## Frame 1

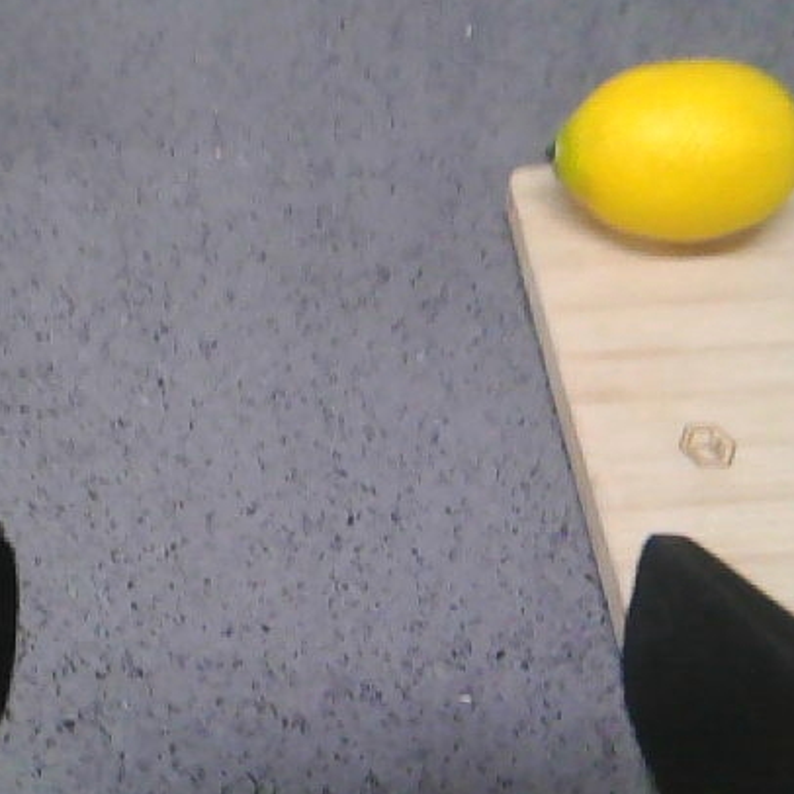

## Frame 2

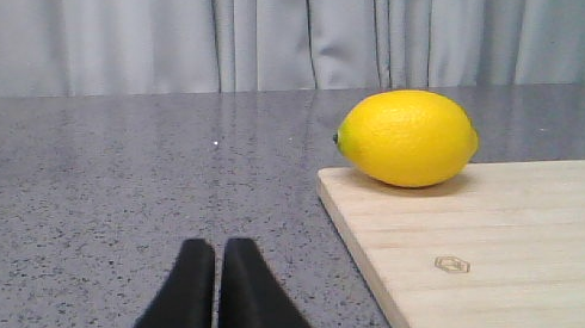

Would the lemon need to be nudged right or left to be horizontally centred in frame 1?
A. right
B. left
B.
